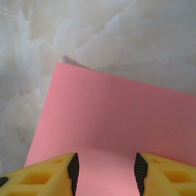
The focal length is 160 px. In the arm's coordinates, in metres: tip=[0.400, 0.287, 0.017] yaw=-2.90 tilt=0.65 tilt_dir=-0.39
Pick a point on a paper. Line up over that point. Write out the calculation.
Paper: pixel (128, 118)
Where the gripper would land: (113, 156)
Offset right in the image ≈ 0.009 m
Offset up in the image ≈ 0.025 m
Image right, in the arm's axes = (cos(yaw), sin(yaw)) = (cos(-2.90), sin(-2.90)) = (-0.971, -0.239)
Image up, in the arm's axes = (-sin(yaw), cos(yaw)) = (0.239, -0.971)
Move = offset right * image right + offset up * image up = 0.009 * (-0.971, -0.239) + 0.025 * (0.239, -0.971) = (-0.003, -0.026) m
New position = tip + move = (0.400, 0.287) + (-0.003, -0.026) = (0.397, 0.261) m
Distance to move = sqrt((-0.003)^2 + (-0.026)^2) = 0.026 m
Lined up before moving (within 0.02 m)? 0.026 >= 0.02, so no
